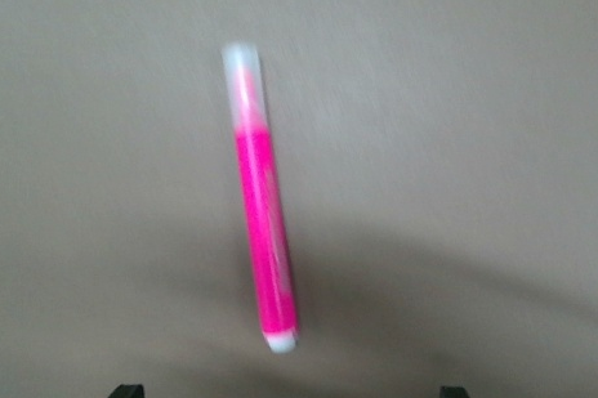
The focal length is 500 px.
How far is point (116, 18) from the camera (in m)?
0.216
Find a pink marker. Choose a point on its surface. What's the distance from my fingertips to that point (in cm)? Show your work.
Where the fingertips would meet: pixel (293, 397), depth ≈ 16.4 cm
Pink marker: pixel (263, 217), depth ≈ 21.4 cm
Forward = object depth − fingertip depth = 21.4 − 16.4 = 5.0 cm
Right of the fingertips ≈ -1.6 cm
Down from the fingertips ≈ -5.9 cm
Distance = √(forward² + right² + down²) = √(5.0² + (-1.6)² + (-5.9)²) = 7.9 cm
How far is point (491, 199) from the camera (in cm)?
21.6
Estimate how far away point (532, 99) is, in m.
0.211
